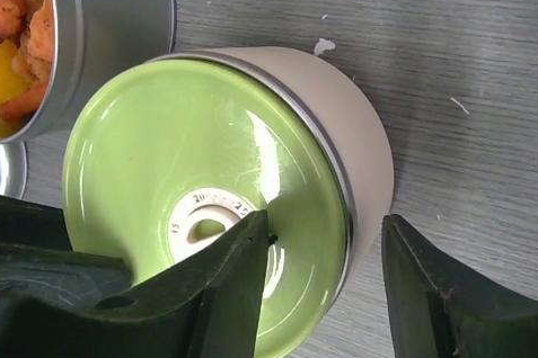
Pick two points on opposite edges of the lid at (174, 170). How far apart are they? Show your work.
Real size ≈ 11.2 cm
Endpoints: (84, 111), (339, 279)
Apparent size = √((339 - 84)² + (279 - 111)²) = 305 px
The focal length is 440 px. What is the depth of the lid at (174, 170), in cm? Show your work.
Depth = focal length × real size / apparent size = 440 × 11.2 / 305 = 16.2 cm
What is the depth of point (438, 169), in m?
0.193
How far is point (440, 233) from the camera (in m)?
0.202
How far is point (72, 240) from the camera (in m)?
0.179
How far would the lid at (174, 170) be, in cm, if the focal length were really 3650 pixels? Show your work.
Depth = focal length × real size / apparent size = 3650 × 11.2 / 305 = 134.0 cm
